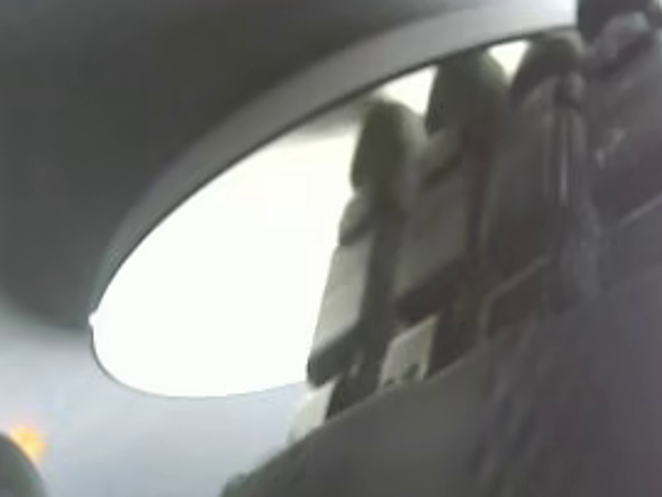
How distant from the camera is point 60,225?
0.706ft

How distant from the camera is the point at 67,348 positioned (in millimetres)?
282

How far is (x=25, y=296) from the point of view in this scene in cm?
24.0

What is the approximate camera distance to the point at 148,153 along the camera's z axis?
0.205m

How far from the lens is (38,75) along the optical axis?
0.166 m

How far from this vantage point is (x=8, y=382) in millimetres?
287

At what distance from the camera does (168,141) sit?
20.3 centimetres

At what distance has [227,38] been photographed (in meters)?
0.180
